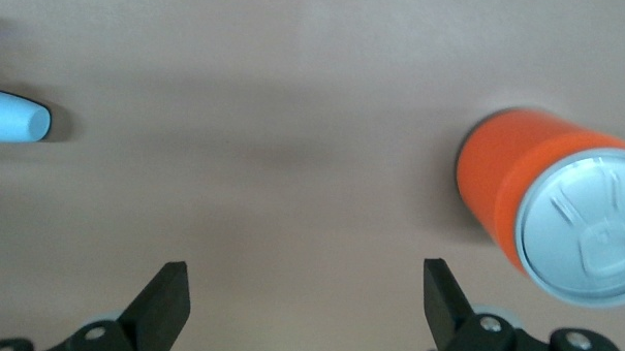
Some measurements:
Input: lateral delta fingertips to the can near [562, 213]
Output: 9.5 in right to line up with the can near [562, 213].
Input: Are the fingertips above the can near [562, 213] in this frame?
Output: No.
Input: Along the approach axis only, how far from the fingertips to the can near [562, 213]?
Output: Around 8.8 in forward.
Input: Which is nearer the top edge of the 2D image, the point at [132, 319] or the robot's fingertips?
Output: The robot's fingertips are nearer the top of the 2D image than the point at [132, 319].
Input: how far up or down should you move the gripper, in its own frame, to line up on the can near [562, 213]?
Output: The up/down move of the end effector in its own frame that lines it up with the can near [562, 213] is 2.3 in down.
